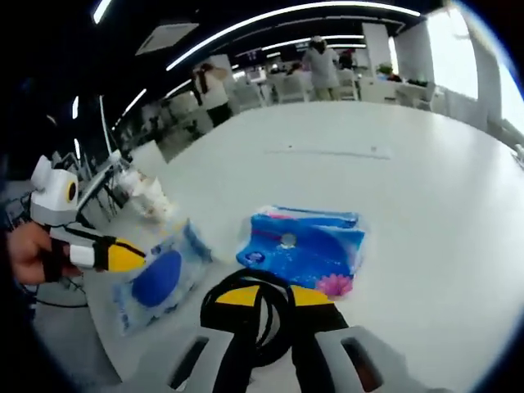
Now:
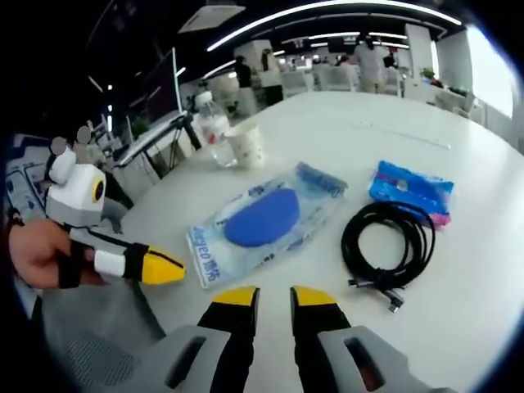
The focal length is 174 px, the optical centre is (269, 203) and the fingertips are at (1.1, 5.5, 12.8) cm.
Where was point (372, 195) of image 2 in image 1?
[240, 260]
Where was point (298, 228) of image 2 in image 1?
[174, 293]
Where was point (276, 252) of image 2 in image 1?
[159, 314]
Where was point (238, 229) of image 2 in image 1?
[140, 289]
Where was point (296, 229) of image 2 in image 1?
[173, 294]
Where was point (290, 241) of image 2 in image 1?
[167, 306]
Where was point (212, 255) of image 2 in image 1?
[125, 310]
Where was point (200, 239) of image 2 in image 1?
[117, 297]
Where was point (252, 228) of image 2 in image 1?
[148, 289]
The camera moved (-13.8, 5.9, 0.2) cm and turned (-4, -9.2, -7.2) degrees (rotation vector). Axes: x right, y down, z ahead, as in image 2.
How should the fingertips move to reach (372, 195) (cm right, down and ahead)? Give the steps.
In image 1: (240, 260)
Lens distortion: too large to triangulate
Depth by eye ≈ 19.3 cm
Right of the camera ≈ 13.0 cm
Down from the camera ≈ -1.1 cm
From the fingertips = (right, down, depth) - fingertips = (13.0, -1.1, 19.3) - (1.1, 5.5, 12.8) = (11.9, -6.6, 6.5) cm
Would the fingertips close on that exact spot? no
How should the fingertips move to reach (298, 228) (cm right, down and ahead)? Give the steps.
In image 1: (174, 293)
Lens distortion: too large to triangulate
Depth by eye ≈ 20.0 cm
Right of the camera = (x - centre x) * depth / focal length = (298 - 269) * 20.0 / 174 = 3.3 cm
Down from the camera = (y - centre y) * depth / focal length = (228 - 203) * 20.0 / 174 = 2.9 cm
From the fingertips = (right, down, depth) - fingertips = (3.3, 2.9, 20.0) - (1.1, 5.5, 12.8) = (2.2, -2.6, 7.2) cm
Would the fingertips close on that exact spot? no
